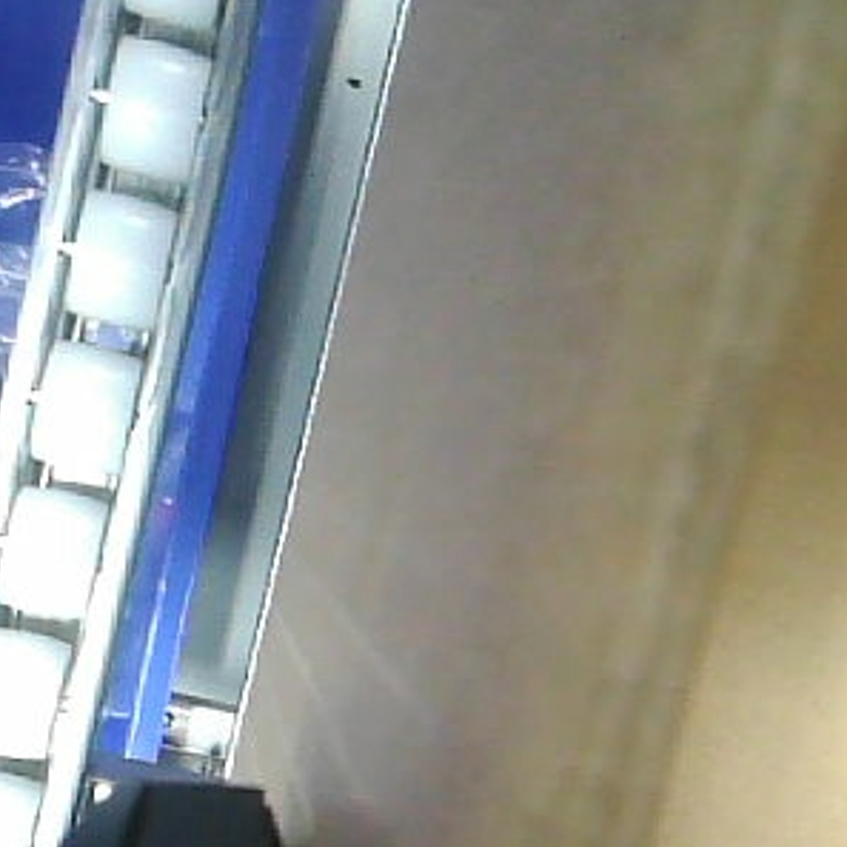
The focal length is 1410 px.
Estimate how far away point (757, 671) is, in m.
0.34
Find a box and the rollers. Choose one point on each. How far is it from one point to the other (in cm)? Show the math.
Box: at (517, 543), depth ≈ 7.6 cm
Rollers: at (67, 400), depth ≈ 34.6 cm
Offset in the image plane ≈ 8.9 cm
Depth offset = 34.6 − 7.6 = 27.0 cm
Total distance = √(offset in the image plane² + depth offset²) = √(8.9² + 27.0²) = 28.4 cm
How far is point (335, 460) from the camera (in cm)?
15.1
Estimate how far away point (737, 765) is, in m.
0.34
